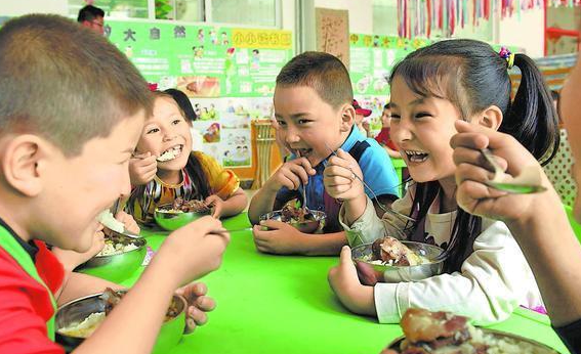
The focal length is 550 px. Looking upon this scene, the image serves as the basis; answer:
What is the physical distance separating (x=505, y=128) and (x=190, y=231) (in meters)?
0.82

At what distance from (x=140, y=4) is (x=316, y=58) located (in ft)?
10.5

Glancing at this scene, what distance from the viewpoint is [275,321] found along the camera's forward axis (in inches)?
34.7

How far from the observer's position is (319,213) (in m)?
1.56

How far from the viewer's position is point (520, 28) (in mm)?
7063

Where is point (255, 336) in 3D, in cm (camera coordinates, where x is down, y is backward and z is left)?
(24, -82, 5)

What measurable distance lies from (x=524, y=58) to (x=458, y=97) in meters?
0.19

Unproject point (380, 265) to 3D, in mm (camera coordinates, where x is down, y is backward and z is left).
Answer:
(158, -967, -160)

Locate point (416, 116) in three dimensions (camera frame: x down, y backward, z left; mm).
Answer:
(-137, -1230, -284)

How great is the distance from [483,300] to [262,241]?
1.94 ft

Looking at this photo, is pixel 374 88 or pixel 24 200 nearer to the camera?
pixel 24 200

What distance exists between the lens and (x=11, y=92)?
662mm

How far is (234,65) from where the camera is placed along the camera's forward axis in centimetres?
506

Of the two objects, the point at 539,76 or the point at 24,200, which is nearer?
the point at 24,200

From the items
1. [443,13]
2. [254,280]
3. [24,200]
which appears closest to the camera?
[24,200]

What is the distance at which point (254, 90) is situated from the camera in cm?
518

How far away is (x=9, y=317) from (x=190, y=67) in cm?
449

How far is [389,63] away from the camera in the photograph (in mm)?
5956

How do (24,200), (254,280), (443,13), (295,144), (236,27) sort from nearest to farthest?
(24,200)
(254,280)
(295,144)
(443,13)
(236,27)

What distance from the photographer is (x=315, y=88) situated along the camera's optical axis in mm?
1833

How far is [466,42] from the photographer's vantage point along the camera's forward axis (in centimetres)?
125

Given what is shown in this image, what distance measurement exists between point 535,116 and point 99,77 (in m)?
0.93

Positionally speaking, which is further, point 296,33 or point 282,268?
point 296,33
